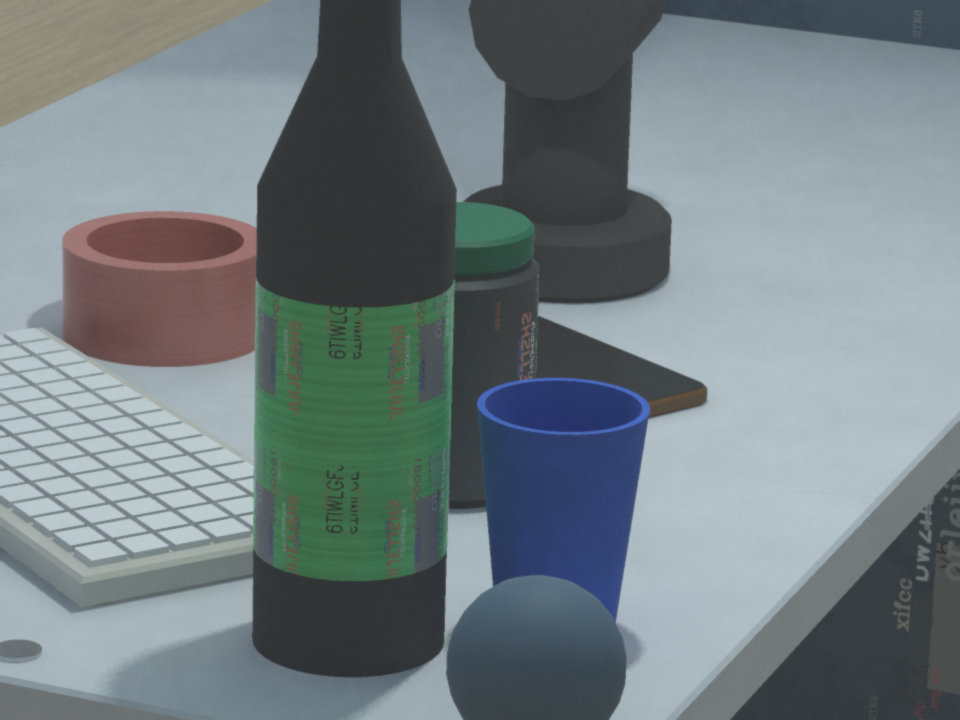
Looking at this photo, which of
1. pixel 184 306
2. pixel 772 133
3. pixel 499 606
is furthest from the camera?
pixel 772 133

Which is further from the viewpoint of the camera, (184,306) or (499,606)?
(184,306)

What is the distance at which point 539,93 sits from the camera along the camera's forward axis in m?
1.972

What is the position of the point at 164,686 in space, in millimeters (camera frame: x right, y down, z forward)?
(-121, 125, 1524)

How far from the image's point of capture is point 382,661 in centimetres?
153.8

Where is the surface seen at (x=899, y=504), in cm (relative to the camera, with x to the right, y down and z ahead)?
(18.7, 6.4, 177.3)

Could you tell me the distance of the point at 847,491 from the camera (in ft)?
5.743

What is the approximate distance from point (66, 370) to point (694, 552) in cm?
32.6

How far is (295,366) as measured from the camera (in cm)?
150.4

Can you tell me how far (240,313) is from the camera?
189.6 centimetres

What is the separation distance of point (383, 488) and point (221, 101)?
87.1cm

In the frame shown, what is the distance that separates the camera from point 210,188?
2.178 m

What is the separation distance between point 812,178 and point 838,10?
34.4cm

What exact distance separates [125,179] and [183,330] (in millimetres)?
324

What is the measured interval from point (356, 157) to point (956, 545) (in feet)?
3.987

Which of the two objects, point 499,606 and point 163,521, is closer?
point 499,606

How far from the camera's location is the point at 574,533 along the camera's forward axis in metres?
1.549

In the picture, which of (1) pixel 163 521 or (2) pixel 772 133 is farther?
(2) pixel 772 133

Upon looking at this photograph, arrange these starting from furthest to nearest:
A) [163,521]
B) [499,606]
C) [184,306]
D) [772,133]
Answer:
[772,133] > [184,306] > [163,521] > [499,606]

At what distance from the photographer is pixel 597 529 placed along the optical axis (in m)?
1.552

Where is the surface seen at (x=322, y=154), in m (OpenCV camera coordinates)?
(-0.059, -0.077, 1.483)

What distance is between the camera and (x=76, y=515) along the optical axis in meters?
1.652

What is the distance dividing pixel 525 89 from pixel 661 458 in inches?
10.49
